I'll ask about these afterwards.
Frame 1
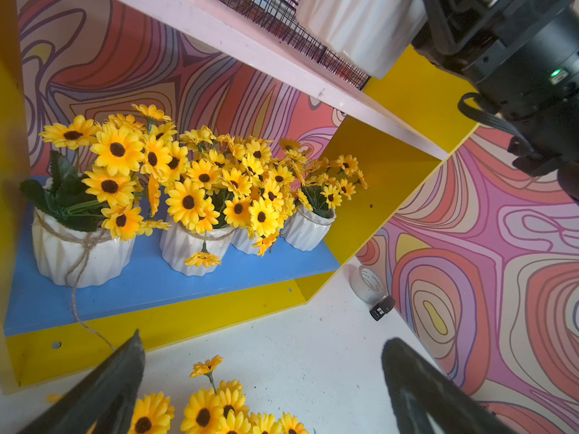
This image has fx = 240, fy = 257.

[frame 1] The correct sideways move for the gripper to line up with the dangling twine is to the left.
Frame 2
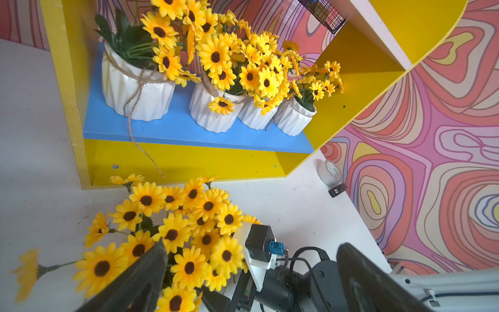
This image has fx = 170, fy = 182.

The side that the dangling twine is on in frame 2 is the left.
